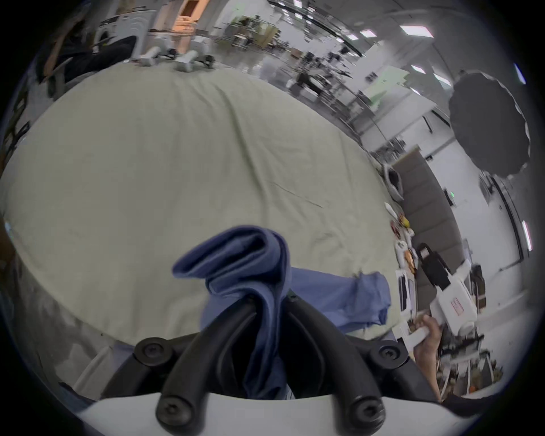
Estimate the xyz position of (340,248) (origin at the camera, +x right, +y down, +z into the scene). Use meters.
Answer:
(0.178, 0.078, 0.396)

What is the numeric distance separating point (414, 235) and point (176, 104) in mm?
1336

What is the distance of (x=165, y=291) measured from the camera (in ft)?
0.584

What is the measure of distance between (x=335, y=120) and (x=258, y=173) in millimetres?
3533

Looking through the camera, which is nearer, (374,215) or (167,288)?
(167,288)

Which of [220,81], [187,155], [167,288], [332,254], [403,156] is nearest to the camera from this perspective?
[167,288]

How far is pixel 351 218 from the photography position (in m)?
0.490

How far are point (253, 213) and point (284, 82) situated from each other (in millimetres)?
3744

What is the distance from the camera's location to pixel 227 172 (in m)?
0.314

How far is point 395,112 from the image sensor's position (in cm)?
207.4

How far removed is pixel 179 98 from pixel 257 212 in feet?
1.411

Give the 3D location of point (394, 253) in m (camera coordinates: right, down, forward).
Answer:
(0.567, 0.162, 0.595)

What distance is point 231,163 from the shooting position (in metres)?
0.330

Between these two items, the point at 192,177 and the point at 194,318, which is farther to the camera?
the point at 192,177

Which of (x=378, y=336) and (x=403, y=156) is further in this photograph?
(x=403, y=156)

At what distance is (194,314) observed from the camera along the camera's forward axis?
0.184 m

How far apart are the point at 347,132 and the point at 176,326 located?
3801 millimetres

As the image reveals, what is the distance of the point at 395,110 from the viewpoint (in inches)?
81.84

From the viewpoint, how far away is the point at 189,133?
1.004ft

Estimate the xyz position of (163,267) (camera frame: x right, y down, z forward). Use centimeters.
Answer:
(-15.6, 6.9, 19.0)

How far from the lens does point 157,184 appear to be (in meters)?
0.230

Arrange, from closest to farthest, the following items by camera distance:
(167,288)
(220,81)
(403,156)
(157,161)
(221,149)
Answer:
(167,288) → (157,161) → (221,149) → (220,81) → (403,156)
